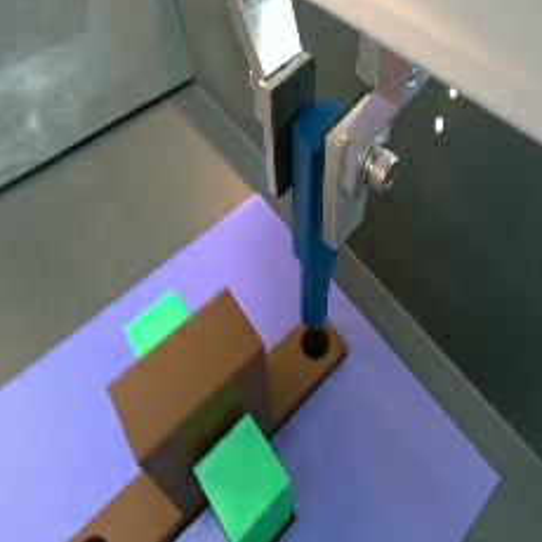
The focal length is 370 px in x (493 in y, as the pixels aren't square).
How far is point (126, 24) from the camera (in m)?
0.44
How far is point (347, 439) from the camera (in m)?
0.22
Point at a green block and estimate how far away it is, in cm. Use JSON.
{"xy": [241, 477], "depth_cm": 15.6}
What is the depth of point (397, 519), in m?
0.20
